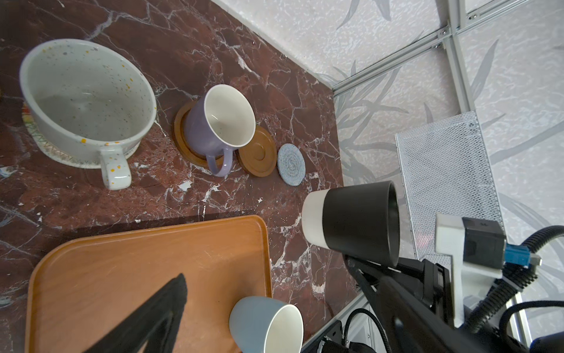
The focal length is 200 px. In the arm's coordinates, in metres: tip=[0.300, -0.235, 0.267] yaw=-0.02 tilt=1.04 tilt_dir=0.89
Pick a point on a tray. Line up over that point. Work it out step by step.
Tray: pixel (97, 277)
Where the gripper would land: (139, 257)
Gap right in the image ≈ -0.039 m
Gap up in the image ≈ -0.018 m
Image right, in the arm's axes = (cos(yaw), sin(yaw)) = (cos(-0.02), sin(-0.02)) = (1.000, -0.020)
Image up, in the arm's axes = (-sin(yaw), cos(yaw)) = (0.020, 1.000)
Move = gap right × image right + gap up × image up = -0.039 × (1.000, -0.020) + (-0.018) × (0.020, 1.000) = (-0.039, -0.017) m
Target = tip + move = (0.300, -0.235) + (-0.039, -0.017) = (0.261, -0.252) m
Distance to move = √((-0.039)² + (-0.017)²) = 0.043 m
Already lined up (within 0.02 m)? 0.043 ≥ 0.02, so no
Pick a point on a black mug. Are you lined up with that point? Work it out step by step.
Black mug: pixel (349, 216)
Where the gripper would land: (139, 257)
Gap right in the image ≈ 0.139 m
Gap up in the image ≈ 0.044 m
Image right, in the arm's axes = (cos(yaw), sin(yaw)) = (cos(-0.02), sin(-0.02)) = (1.000, -0.020)
Image up, in the arm's axes = (-sin(yaw), cos(yaw)) = (0.020, 1.000)
Move = gap right × image right + gap up × image up = 0.139 × (1.000, -0.020) + 0.044 × (0.020, 1.000) = (0.140, 0.041) m
Target = tip + move = (0.300, -0.235) + (0.140, 0.041) = (0.440, -0.194) m
Distance to move = √(0.140² + 0.041²) = 0.146 m
Lined up (within 0.02 m)? 0.146 ≥ 0.02, so no
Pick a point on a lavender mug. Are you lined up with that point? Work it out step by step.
Lavender mug: pixel (220, 124)
Where the gripper would land: (139, 257)
Gap right in the image ≈ 0.087 m
Gap up in the image ≈ 0.211 m
Image right, in the arm's axes = (cos(yaw), sin(yaw)) = (cos(-0.02), sin(-0.02)) = (1.000, -0.020)
Image up, in the arm's axes = (-sin(yaw), cos(yaw)) = (0.020, 1.000)
Move = gap right × image right + gap up × image up = 0.087 × (1.000, -0.020) + 0.211 × (0.020, 1.000) = (0.091, 0.209) m
Target = tip + move = (0.300, -0.235) + (0.091, 0.209) = (0.391, -0.026) m
Distance to move = √(0.091² + 0.209²) = 0.228 m
Lined up (within 0.02 m)? 0.228 ≥ 0.02, so no
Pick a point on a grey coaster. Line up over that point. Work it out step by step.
Grey coaster: pixel (290, 163)
Where the gripper would land: (139, 257)
Gap right in the image ≈ 0.296 m
Gap up in the image ≈ 0.194 m
Image right, in the arm's axes = (cos(yaw), sin(yaw)) = (cos(-0.02), sin(-0.02)) = (1.000, -0.020)
Image up, in the arm's axes = (-sin(yaw), cos(yaw)) = (0.020, 1.000)
Move = gap right × image right + gap up × image up = 0.296 × (1.000, -0.020) + 0.194 × (0.020, 1.000) = (0.300, 0.188) m
Target = tip + move = (0.300, -0.235) + (0.300, 0.188) = (0.600, -0.047) m
Distance to move = √(0.300² + 0.188²) = 0.354 m
Already lined up (within 0.02 m)? 0.354 ≥ 0.02, so no
